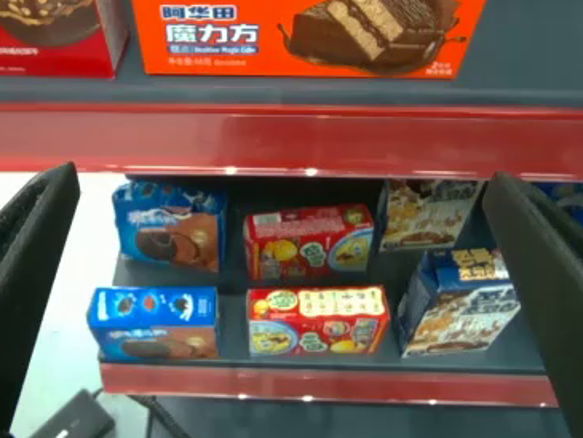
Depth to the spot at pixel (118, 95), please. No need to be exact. 11 inches
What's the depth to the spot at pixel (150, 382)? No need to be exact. 22 inches
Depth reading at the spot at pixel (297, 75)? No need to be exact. 11 inches
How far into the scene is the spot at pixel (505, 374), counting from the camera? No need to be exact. 22 inches
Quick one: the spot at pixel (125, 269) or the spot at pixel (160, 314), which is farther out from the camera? the spot at pixel (125, 269)
